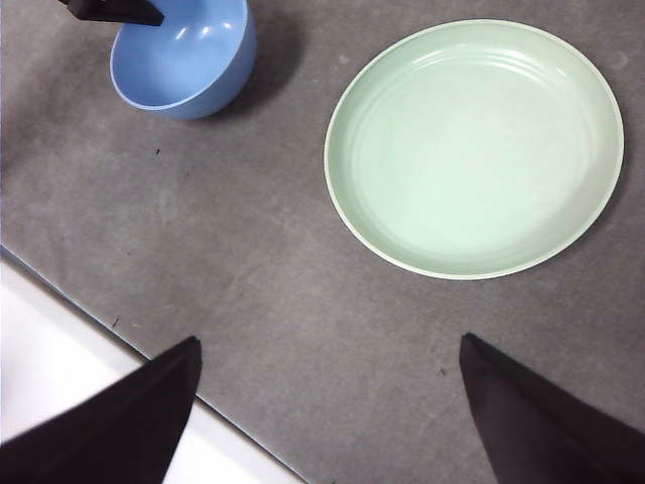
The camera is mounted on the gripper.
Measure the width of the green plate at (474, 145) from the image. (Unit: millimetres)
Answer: 200 millimetres.
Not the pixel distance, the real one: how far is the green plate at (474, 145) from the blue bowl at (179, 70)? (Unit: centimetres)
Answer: 28 centimetres.
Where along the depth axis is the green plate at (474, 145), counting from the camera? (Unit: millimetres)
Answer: 343 millimetres.
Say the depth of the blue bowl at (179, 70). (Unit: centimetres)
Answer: 43 centimetres.
